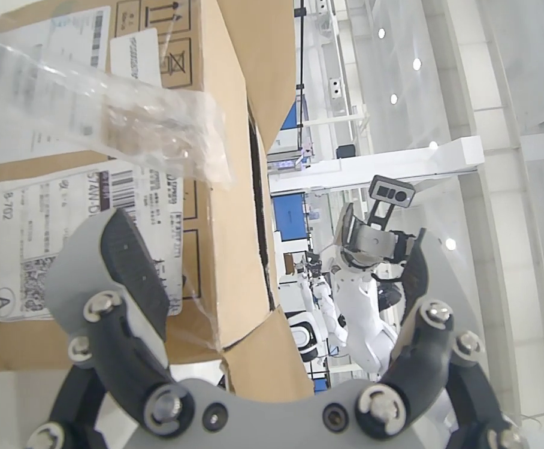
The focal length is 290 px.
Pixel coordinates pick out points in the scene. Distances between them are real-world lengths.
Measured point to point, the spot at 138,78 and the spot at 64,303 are 151mm apart.
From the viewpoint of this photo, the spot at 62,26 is 186mm away.
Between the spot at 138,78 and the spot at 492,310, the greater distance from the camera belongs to the spot at 492,310.
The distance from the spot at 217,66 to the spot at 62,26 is 110mm.
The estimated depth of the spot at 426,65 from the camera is 6746mm.
